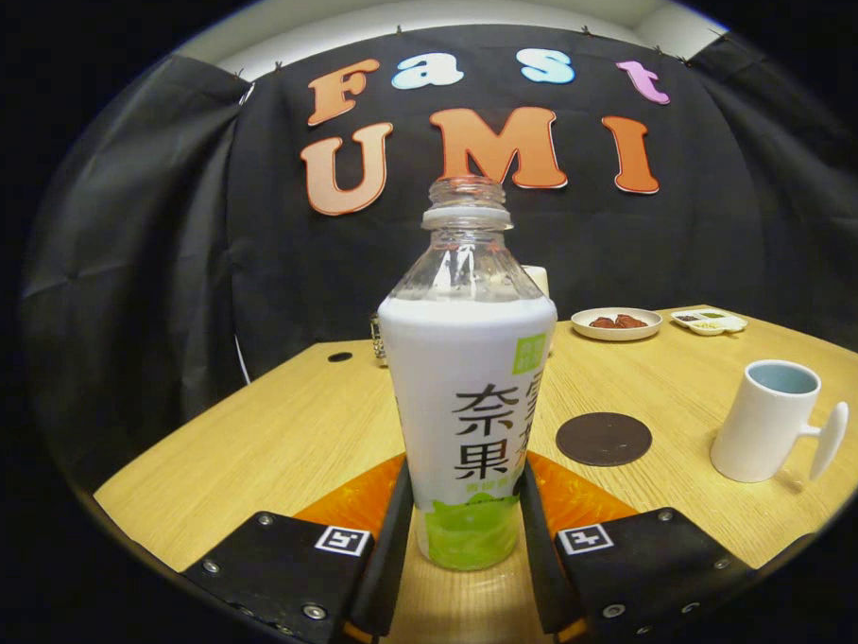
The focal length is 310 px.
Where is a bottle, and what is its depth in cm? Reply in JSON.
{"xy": [465, 309], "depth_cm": 8.3}
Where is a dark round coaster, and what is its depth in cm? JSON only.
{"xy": [604, 439], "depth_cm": 26.2}
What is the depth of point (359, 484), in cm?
10.8
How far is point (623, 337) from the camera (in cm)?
50.9
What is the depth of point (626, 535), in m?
0.061
